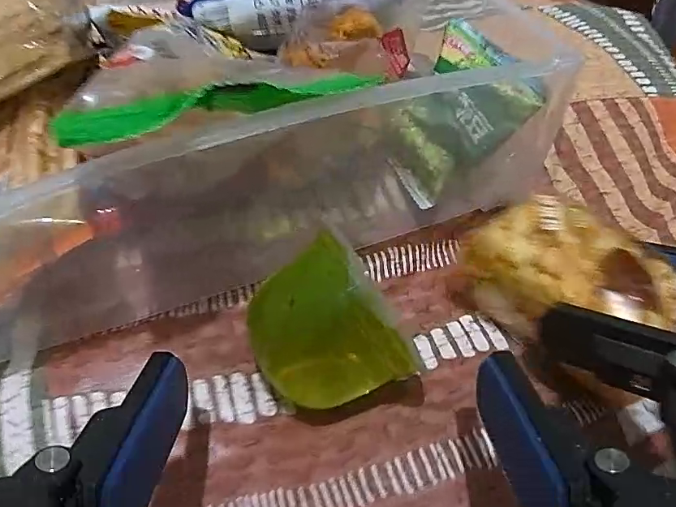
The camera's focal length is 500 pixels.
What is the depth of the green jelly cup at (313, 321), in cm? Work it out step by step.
True span ≈ 4.3 cm
Edges: (280, 269), (363, 400)
Span in the image = √((363 - 280)² + (400 - 269)²) = 155 px
Depth = focal length · true span / span in the image = 500 · 4.3 / 155 = 13.9 cm
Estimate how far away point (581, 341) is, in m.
0.123
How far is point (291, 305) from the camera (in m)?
0.129
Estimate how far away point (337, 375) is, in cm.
13.0
